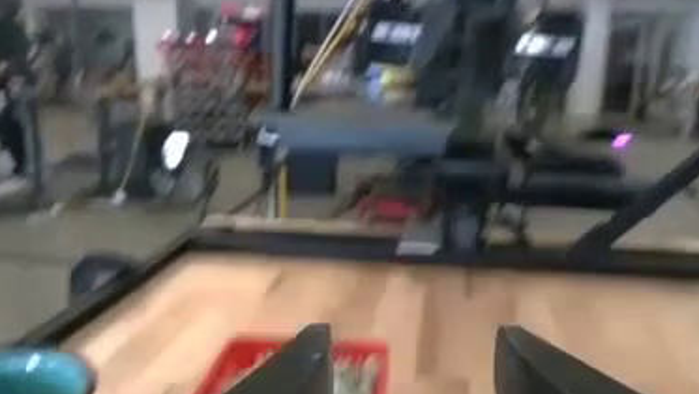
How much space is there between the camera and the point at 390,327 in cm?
45.4

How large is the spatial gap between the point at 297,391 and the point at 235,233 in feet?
2.10

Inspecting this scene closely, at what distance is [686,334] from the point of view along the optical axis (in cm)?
49.8

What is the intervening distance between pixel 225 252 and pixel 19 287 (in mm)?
2011

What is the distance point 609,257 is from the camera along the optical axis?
2.165ft

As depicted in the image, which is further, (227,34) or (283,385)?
(227,34)

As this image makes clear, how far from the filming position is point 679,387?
417 millimetres

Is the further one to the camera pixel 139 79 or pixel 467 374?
pixel 139 79

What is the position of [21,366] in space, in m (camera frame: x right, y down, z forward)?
(-0.173, 0.090, 0.315)

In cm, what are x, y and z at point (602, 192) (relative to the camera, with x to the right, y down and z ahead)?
(37.4, -0.6, 89.2)

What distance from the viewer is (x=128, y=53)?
3796 millimetres

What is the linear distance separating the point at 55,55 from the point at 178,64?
0.78m

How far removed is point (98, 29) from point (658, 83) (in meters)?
3.22

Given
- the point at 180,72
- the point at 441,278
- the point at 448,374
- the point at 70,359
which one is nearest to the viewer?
the point at 70,359

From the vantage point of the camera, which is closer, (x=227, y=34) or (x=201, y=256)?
(x=201, y=256)

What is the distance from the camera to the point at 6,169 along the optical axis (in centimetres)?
361.8

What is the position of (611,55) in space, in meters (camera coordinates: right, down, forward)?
(1.369, -0.734, 3.195)

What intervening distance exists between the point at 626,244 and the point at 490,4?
0.37 m

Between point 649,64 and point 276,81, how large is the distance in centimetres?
264.3

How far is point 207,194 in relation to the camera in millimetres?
3530

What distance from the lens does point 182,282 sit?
593 millimetres

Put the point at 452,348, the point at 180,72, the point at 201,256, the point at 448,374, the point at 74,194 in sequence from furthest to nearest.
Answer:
the point at 180,72
the point at 74,194
the point at 201,256
the point at 452,348
the point at 448,374

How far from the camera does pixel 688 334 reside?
49.9cm
